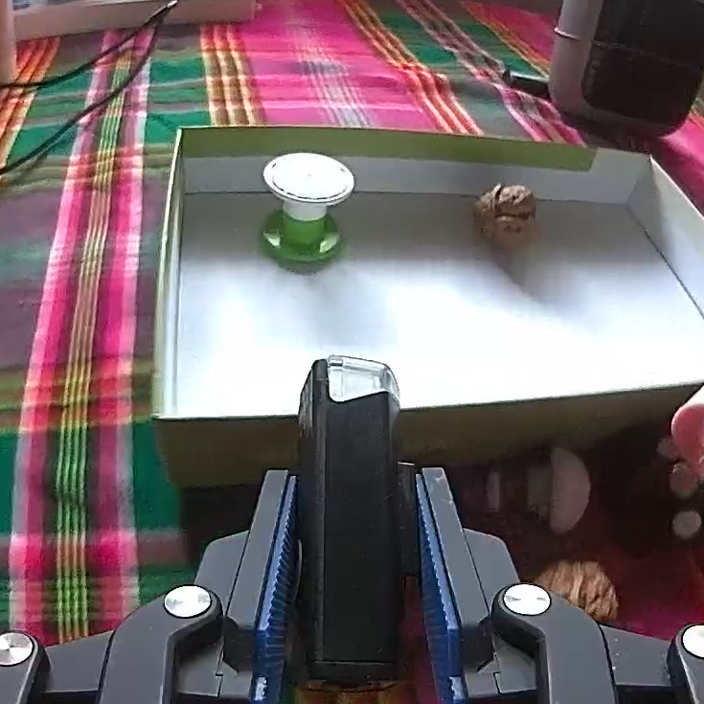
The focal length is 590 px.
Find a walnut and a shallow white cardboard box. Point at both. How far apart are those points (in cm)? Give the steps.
Walnut: at (505, 211), depth ≈ 24.1 cm
Shallow white cardboard box: at (590, 331), depth ≈ 23.1 cm
Gap in the image plane ≈ 6.1 cm
Depth gap = 24.1 - 23.1 = 1.0 cm
Distance = √(gap in the image plane² + depth gap²) = √(6.1² + 1.0²) = 6.2 cm
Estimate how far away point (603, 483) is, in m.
0.181
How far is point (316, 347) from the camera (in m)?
0.205
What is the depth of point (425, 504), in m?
0.106
